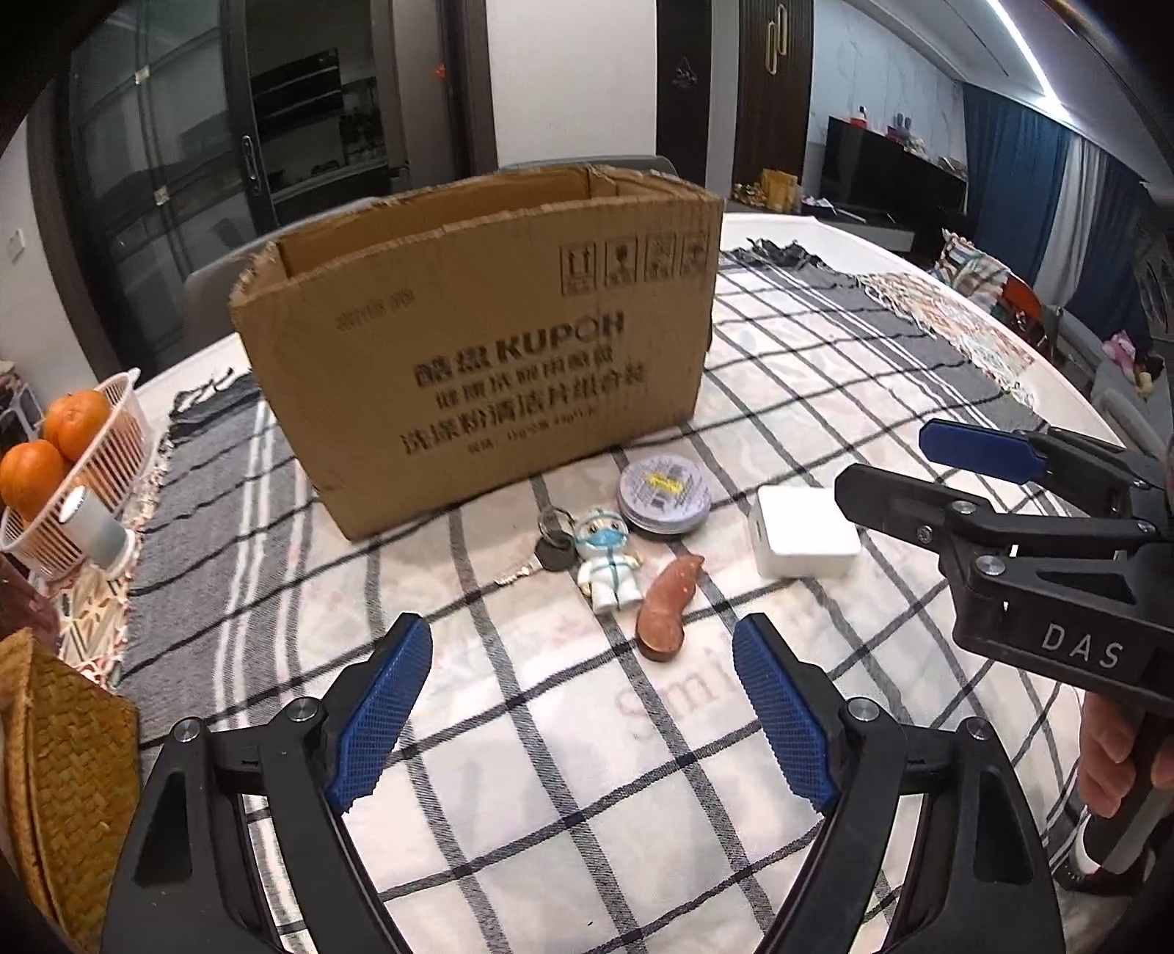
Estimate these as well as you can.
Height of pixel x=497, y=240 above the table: 14 centimeters
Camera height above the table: 19 centimeters
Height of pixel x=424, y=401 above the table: 8 centimeters
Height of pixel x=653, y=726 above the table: 0 centimeters
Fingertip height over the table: 7 centimeters
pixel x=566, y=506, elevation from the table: 0 centimeters
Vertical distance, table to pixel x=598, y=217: 14 centimeters
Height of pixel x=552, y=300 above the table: 11 centimeters
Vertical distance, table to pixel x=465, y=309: 11 centimeters
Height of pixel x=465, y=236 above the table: 15 centimeters
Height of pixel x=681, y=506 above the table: 2 centimeters
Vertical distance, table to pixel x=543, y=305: 11 centimeters
